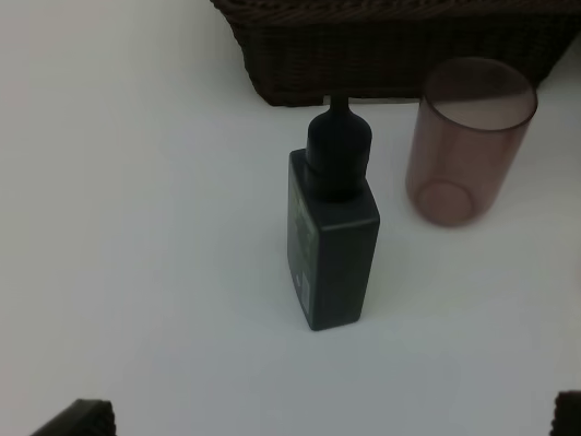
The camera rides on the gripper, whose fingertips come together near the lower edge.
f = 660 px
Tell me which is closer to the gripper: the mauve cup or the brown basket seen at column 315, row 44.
mauve cup
